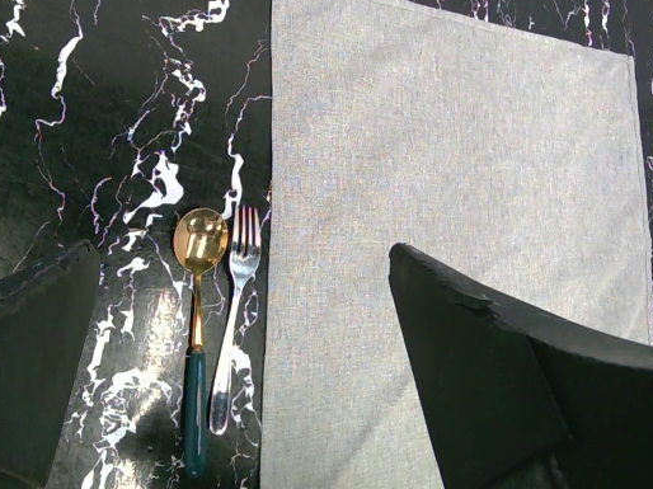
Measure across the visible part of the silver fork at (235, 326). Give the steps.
Real span ≈ 16.5 cm
Endpoints: (222, 433), (250, 209)
Span in pixels = √((250 − 222)² + (433 − 209)²) = 226 px
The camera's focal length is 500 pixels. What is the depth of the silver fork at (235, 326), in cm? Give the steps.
Distance = focal length × real span / span in pixels = 500 × 16.5 / 226 = 36.5 cm
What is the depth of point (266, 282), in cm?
38.7
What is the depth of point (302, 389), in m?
0.39
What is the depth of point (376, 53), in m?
0.46
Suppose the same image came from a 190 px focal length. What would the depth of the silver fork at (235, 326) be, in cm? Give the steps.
Distance = focal length × real span / span in pixels = 190 × 16.5 / 226 = 13.9 cm
